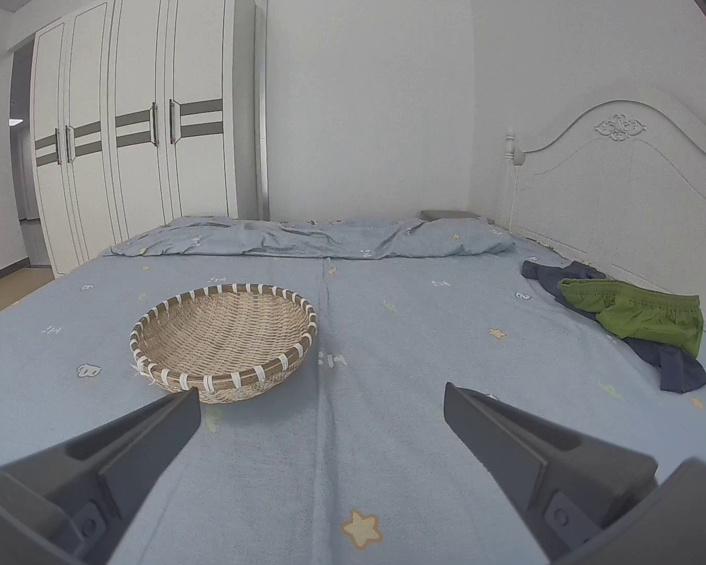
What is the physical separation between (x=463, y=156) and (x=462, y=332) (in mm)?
1801

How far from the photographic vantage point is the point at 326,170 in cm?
176.1

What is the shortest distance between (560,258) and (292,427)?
1.204m

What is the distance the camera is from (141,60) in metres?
0.867

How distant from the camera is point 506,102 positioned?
51.39 inches

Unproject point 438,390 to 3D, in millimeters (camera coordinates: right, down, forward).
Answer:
(123, 155, 368)

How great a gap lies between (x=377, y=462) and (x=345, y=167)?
180.6cm

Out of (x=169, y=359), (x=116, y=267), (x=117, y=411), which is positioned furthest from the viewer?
(x=116, y=267)

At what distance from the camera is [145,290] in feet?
1.884

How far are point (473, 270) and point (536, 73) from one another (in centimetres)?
119.9

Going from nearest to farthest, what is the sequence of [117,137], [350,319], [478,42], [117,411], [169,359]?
[117,411]
[169,359]
[350,319]
[117,137]
[478,42]

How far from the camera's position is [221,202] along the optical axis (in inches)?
50.40

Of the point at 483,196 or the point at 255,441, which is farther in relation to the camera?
the point at 483,196

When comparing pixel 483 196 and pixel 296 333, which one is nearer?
pixel 296 333

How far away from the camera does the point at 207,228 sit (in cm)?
95.9

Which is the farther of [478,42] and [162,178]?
[478,42]

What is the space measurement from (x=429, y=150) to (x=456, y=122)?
1.032 ft

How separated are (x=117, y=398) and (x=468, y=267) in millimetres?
921

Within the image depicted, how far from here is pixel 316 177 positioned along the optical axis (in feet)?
5.805

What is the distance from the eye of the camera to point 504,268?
843 mm

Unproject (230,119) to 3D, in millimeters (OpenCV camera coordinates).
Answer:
(-603, -818, 1108)

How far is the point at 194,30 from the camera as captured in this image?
34.13 inches

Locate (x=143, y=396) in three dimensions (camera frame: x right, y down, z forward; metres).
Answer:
(-0.286, 0.168, 0.293)
